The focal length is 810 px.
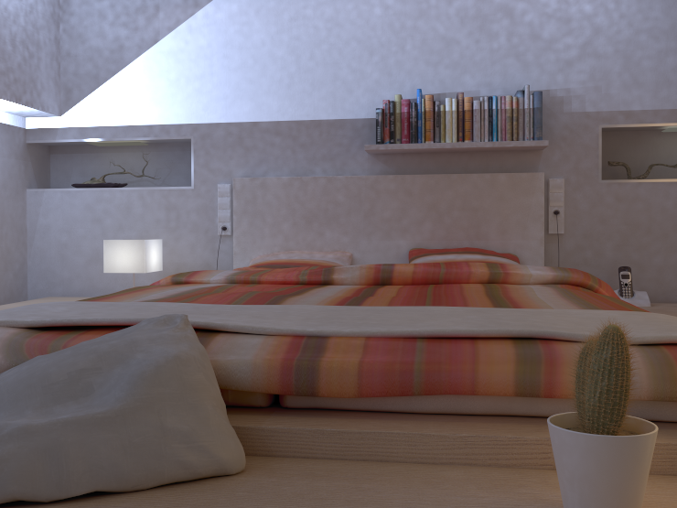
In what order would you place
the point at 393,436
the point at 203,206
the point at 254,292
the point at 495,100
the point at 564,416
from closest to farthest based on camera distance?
the point at 564,416 < the point at 393,436 < the point at 254,292 < the point at 495,100 < the point at 203,206

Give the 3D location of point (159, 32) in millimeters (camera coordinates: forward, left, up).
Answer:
(4556, 1018, 1261)

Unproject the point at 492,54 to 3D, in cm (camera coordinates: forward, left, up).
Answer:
(433, -81, 105)

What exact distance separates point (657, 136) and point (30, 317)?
375cm

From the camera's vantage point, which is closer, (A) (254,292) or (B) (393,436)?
(B) (393,436)

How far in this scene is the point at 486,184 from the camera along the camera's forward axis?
4257 millimetres

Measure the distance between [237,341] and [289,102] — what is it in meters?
3.03

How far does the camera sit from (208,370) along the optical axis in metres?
1.43

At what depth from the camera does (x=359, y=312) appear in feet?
6.42

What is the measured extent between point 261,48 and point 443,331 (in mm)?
3217

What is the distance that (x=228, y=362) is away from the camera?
5.04 feet

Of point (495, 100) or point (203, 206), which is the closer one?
point (495, 100)

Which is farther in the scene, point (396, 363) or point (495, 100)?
point (495, 100)

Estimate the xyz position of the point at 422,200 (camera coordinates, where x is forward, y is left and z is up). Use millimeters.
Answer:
(4301, -439, 280)

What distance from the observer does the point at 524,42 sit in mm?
4309

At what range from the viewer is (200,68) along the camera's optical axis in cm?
453

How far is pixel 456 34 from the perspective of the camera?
4353 mm

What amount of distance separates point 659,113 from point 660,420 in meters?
3.12

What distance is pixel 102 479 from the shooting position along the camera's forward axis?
3.95 feet

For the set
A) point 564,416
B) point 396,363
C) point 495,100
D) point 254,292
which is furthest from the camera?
point 495,100

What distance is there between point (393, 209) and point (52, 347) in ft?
9.44

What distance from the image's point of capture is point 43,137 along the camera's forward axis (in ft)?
15.3

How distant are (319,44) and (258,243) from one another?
115cm
